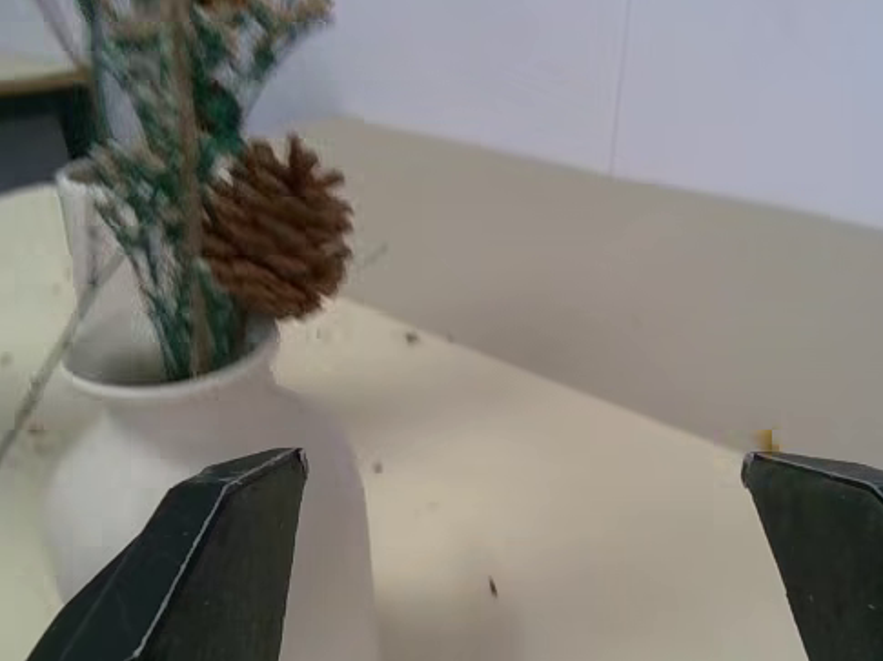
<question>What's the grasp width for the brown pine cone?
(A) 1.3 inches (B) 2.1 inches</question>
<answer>(A) 1.3 inches</answer>
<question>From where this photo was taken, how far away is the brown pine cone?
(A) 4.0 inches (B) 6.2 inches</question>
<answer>(B) 6.2 inches</answer>
